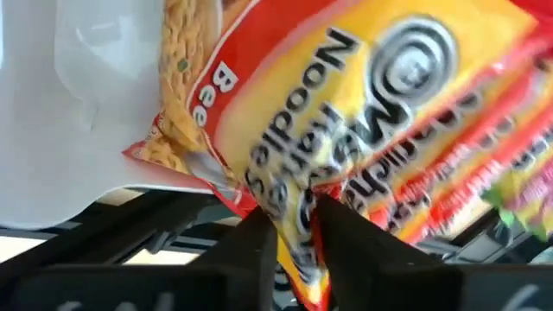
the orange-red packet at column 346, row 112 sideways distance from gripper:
Right by 0.011 m
